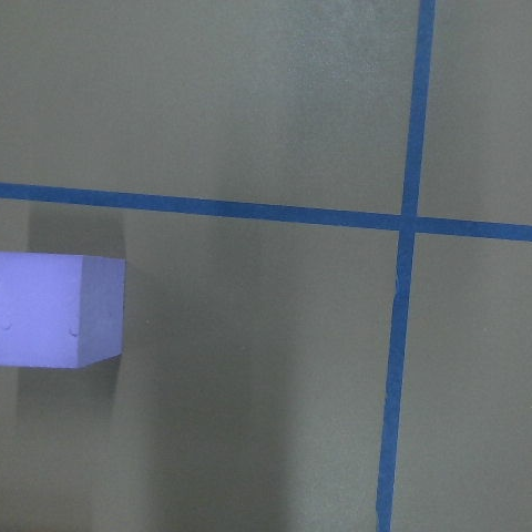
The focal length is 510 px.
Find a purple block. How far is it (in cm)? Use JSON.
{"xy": [44, 309], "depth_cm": 27.6}
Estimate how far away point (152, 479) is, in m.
0.334
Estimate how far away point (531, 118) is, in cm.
33.3
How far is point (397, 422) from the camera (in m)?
0.331
